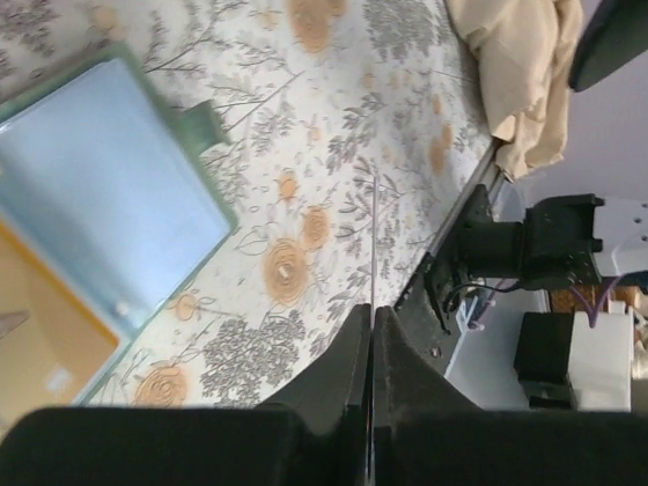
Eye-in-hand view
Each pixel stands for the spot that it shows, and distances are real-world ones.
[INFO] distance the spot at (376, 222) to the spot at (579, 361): 17.8 inches
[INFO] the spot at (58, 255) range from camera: 7.9 inches
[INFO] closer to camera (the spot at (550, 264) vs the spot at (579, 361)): the spot at (550, 264)
